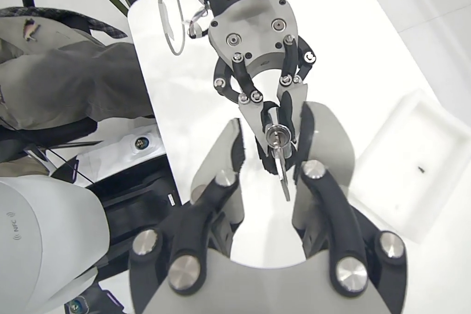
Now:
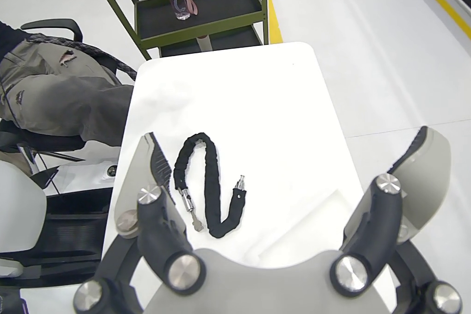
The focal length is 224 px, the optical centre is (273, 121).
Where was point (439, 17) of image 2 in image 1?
out of view
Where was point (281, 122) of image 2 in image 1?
[328, 41]
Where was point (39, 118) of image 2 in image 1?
[33, 111]
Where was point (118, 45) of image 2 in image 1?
[68, 2]
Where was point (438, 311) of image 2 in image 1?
on the gripper
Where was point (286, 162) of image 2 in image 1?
[348, 85]
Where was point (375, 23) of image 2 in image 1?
out of view
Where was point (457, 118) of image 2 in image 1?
[468, 3]
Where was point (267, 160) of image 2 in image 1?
[327, 87]
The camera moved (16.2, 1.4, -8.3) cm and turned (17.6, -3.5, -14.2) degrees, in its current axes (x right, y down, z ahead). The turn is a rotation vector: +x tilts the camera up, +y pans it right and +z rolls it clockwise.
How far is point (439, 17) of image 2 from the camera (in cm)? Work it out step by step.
In image 1: out of view, so can't triangulate
Depth ≈ 180.6 cm
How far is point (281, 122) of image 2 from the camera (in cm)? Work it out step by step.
In image 1: (328, 41)
Lens distortion: small
Corrected for the turn = (328, 41) rotated by (-17.6, 3.5, 14.2) degrees = (349, 128)
Parallax in x = 349 - 281 = 68 px
Pixels from centre = 349 - 273 = 76 px
Depth = (focal length · move right - pixels from centre · move ahead) / parallax = (224 · 16.2 - 76 · (-8.3)) / 68 = (3628.8 - (-630.8)) / 68 = 4259.6 / 68 = 62.6 cm
